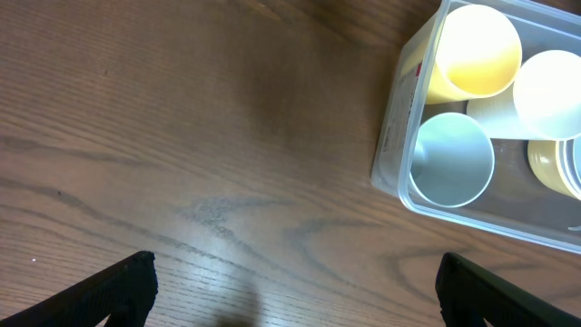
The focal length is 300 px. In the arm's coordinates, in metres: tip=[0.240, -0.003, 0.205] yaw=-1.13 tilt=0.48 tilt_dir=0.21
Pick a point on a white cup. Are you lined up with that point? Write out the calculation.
White cup: pixel (452, 163)
Spot straight below the gripper: (266, 198)
Offset right in the image ≈ 0.173 m
Offset up in the image ≈ 0.039 m
Image right, in the arm's axes = (cos(yaw), sin(yaw)) = (cos(-1.13), sin(-1.13)) = (0.427, -0.904)
Image up, in the arm's axes = (-sin(yaw), cos(yaw)) = (0.904, 0.427)
Move = offset right × image right + offset up × image up = 0.173 × (0.427, -0.904) + 0.039 × (0.904, 0.427) = (0.109, -0.140) m
New position = tip + move = (0.240, -0.003) + (0.109, -0.140) = (0.349, -0.143) m
Length of the move = √(0.109² + (-0.140)²) = 0.177 m
Lined up (within 0.02 m)? 0.177 ≥ 0.02, so no
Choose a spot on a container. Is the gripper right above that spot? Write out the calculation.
Container: pixel (519, 210)
Spot straight below the gripper: (266, 198)
Offset right in the image ≈ 0.291 m
Offset up in the image ≈ -0.012 m
Image right, in the arm's axes = (cos(yaw), sin(yaw)) = (cos(-1.13), sin(-1.13)) = (0.427, -0.904)
Image up, in the arm's axes = (-sin(yaw), cos(yaw)) = (0.904, 0.427)
Move = offset right × image right + offset up × image up = 0.291 × (0.427, -0.904) + (-0.012) × (0.904, 0.427) = (0.113, -0.268) m
New position = tip + move = (0.240, -0.003) + (0.113, -0.268) = (0.353, -0.271) m
Length of the move = √(0.113² + (-0.268)²) = 0.291 m
Lined up (within 0.02 m)? 0.291 ≥ 0.02, so no
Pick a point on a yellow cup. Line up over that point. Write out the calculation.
Yellow cup: pixel (478, 54)
Spot straight below the gripper: (266, 198)
Offset right in the image ≈ 0.185 m
Offset up in the image ≈ 0.137 m
Image right, in the arm's axes = (cos(yaw), sin(yaw)) = (cos(-1.13), sin(-1.13)) = (0.427, -0.904)
Image up, in the arm's axes = (-sin(yaw), cos(yaw)) = (0.904, 0.427)
Move = offset right × image right + offset up × image up = 0.185 × (0.427, -0.904) + 0.137 × (0.904, 0.427) = (0.203, -0.109) m
New position = tip + move = (0.240, -0.003) + (0.203, -0.109) = (0.443, -0.112) m
Length of the move = √(0.203² + (-0.109)²) = 0.230 m
Already lined up (within 0.02 m)? 0.230 ≥ 0.02, so no
